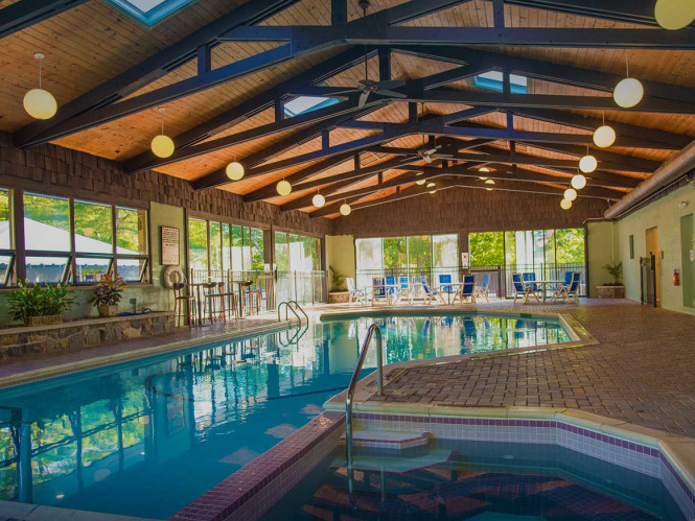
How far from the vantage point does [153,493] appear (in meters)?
2.71

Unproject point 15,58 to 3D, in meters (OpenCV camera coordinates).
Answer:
(-3.70, -2.25, 5.77)

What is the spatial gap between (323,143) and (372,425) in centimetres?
722

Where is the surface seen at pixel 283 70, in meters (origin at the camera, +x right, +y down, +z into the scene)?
(-0.94, -2.81, 7.52)

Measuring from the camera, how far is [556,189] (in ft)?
48.0

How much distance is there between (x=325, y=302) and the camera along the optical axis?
16.9 metres

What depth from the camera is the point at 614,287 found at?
46.5 feet

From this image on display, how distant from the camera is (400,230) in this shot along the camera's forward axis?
17.0 m

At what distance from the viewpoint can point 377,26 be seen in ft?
16.2

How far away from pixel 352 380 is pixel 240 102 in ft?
20.2

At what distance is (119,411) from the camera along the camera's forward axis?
4366 millimetres

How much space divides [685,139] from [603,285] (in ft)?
25.4

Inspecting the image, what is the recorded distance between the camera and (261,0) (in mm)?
5471

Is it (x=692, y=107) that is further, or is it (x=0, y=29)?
(x=692, y=107)

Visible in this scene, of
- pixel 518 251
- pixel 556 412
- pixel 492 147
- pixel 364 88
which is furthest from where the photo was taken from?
pixel 518 251

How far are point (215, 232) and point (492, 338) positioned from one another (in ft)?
22.9

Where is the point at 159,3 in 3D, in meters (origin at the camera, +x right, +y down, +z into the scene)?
(-2.02, -2.77, 5.53)

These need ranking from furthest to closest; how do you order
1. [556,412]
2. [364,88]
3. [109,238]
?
1. [109,238]
2. [364,88]
3. [556,412]

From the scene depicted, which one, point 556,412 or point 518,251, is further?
point 518,251

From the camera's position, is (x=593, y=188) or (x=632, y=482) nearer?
(x=632, y=482)

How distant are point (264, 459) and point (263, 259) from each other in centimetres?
1128

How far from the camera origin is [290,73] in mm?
7682

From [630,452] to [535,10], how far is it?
4.63 m
